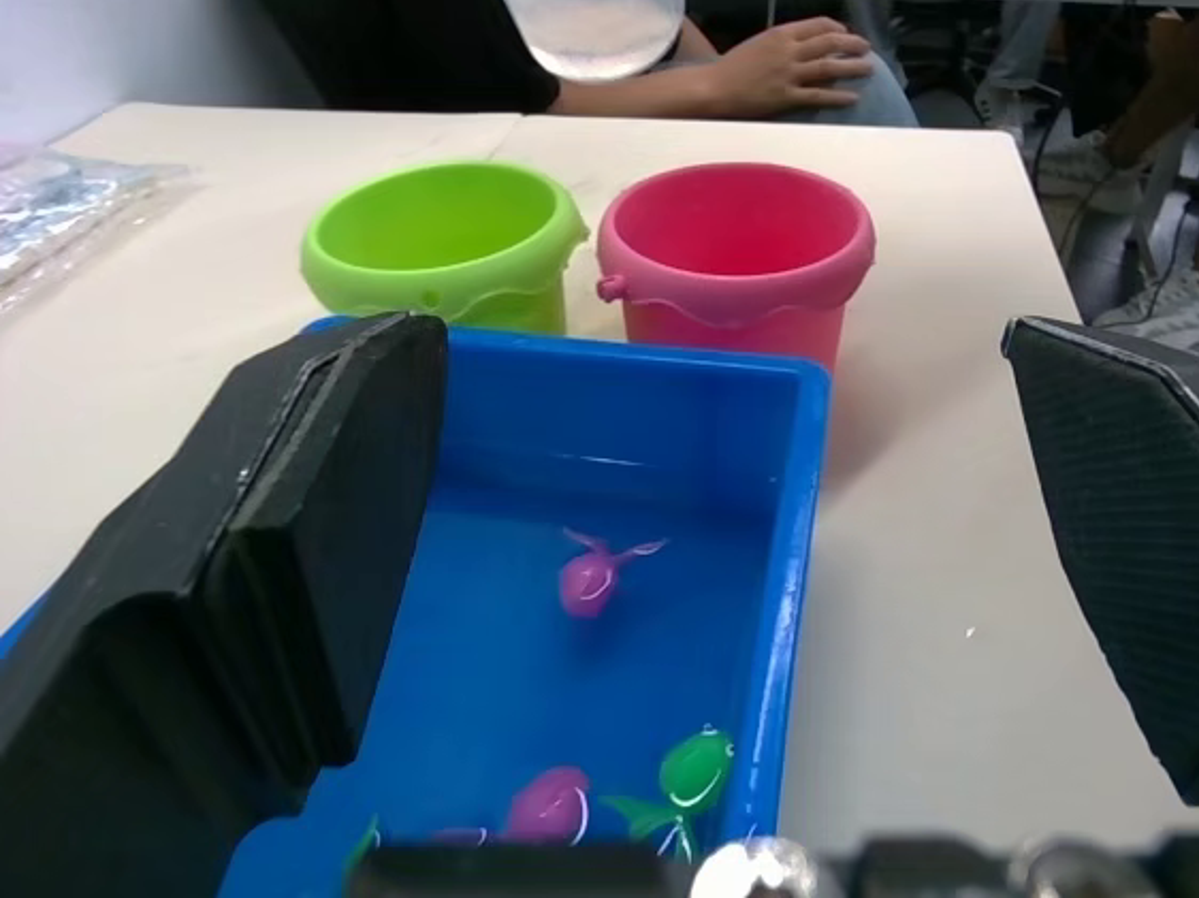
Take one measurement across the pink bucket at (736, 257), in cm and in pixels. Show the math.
Actual span ≈ 10.4 cm
Edges: (600, 239), (865, 275)
Span in pixels = √((865 − 600)² + (275 − 239)²) = 267 px
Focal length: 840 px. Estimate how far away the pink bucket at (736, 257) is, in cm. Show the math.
Depth = focal length × actual span / span in pixels = 840 × 10.4 / 267 = 32.7 cm
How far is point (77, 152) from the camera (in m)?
0.68
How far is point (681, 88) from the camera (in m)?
0.84
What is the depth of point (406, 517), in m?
0.08
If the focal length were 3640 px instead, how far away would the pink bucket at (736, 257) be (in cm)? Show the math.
Depth = focal length × actual span / span in pixels = 3640 × 10.4 / 267 = 141.8 cm
